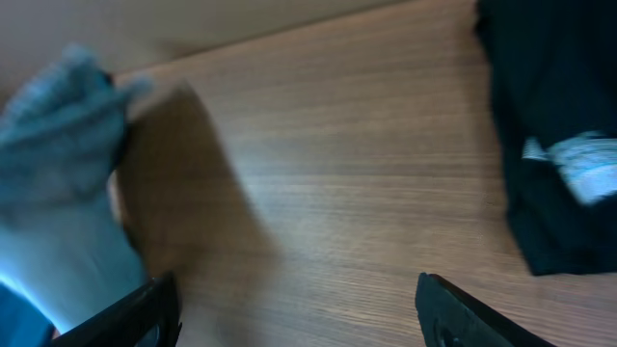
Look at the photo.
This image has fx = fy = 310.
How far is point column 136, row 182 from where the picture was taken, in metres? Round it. Around 0.51 metres
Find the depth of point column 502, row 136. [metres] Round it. Around 0.28 metres
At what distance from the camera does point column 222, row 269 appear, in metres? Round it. Around 0.38 metres
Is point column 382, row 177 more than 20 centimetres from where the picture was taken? Yes
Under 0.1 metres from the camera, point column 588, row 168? No
